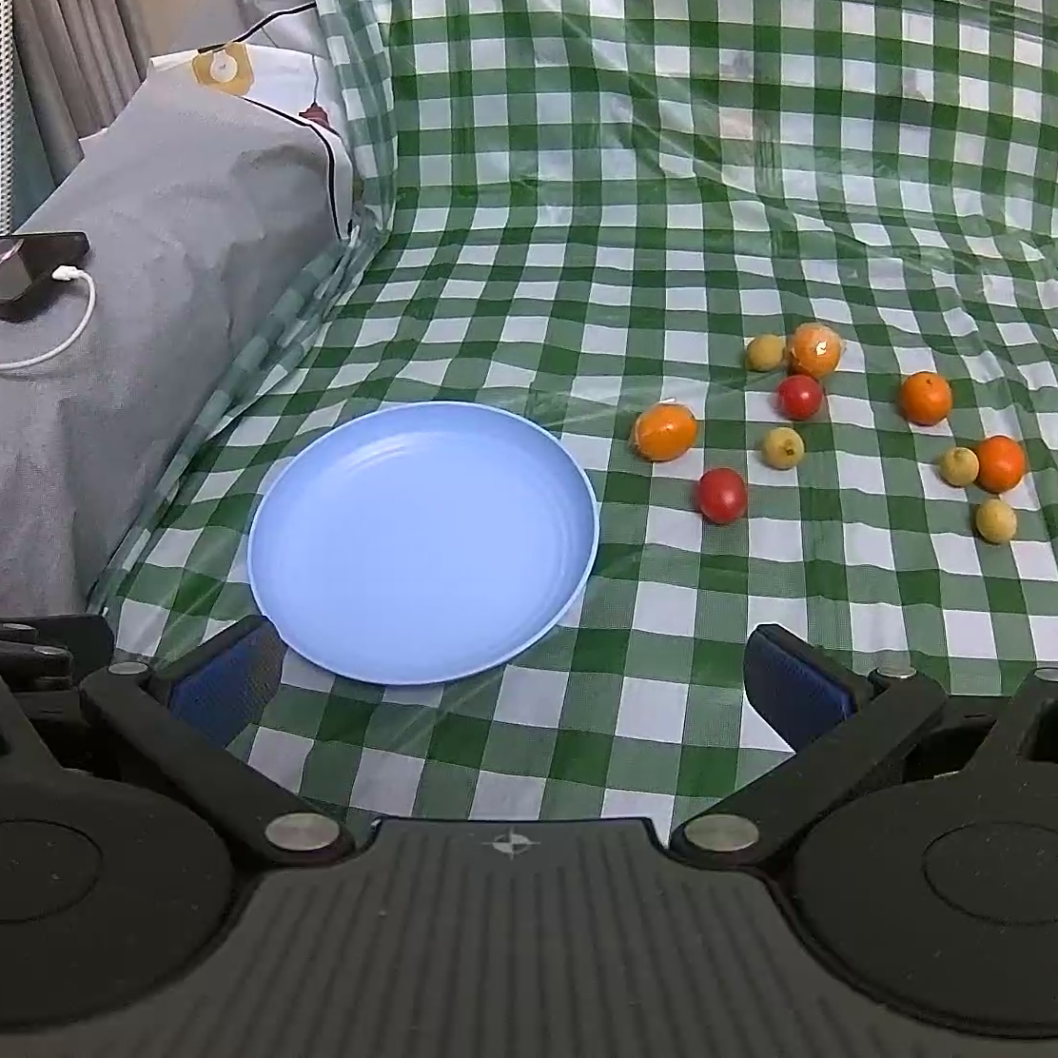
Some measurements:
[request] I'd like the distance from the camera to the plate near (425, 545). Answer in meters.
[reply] Its depth is about 0.402m.
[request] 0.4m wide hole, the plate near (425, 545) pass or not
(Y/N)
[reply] Y.
